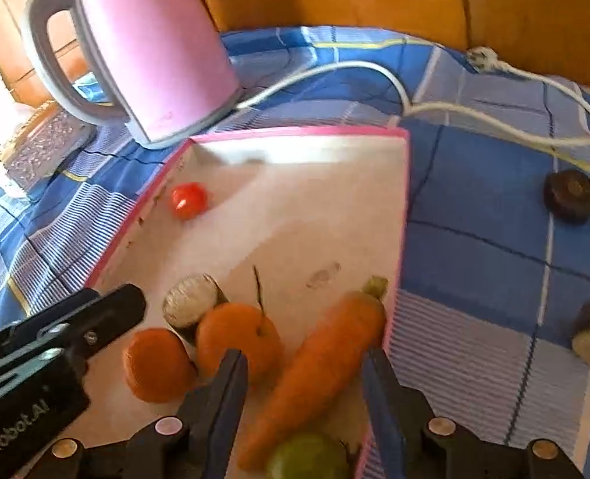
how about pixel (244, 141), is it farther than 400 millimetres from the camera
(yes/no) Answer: No.
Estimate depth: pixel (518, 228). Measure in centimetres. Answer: Estimated at 19.2 centimetres.
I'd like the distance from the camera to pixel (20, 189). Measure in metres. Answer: 0.414 metres or so.
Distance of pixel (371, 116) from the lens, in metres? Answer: It's about 0.269 metres away.
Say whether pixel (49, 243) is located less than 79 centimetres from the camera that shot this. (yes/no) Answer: Yes.
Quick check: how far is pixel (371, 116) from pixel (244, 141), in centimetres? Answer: ~10.3 centimetres
